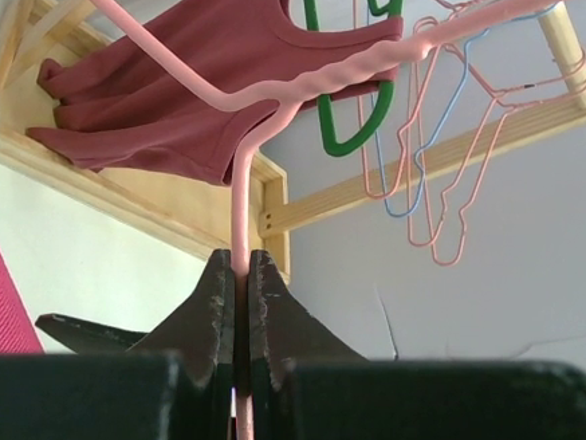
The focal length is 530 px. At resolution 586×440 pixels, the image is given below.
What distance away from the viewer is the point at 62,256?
0.610 meters

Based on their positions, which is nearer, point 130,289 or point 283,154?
point 130,289

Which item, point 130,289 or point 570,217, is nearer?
point 130,289

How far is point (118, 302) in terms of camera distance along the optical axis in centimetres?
66.3

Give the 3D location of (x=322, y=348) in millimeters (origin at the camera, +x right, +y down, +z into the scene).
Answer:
(4, 19, 78)

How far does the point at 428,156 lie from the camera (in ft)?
2.676

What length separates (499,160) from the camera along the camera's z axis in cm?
90.9

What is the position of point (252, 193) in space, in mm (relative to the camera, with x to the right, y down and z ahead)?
(-80, -53, 1011)

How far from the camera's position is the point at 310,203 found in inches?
37.07

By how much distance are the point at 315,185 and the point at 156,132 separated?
22.02 inches

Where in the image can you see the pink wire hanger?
(243, 192)

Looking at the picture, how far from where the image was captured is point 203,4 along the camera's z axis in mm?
639

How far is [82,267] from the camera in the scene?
632mm

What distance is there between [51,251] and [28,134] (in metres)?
0.149

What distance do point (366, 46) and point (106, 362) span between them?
44.5 centimetres

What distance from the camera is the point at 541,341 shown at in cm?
82.8

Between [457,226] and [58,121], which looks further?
[457,226]

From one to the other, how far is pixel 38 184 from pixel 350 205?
49.8 centimetres
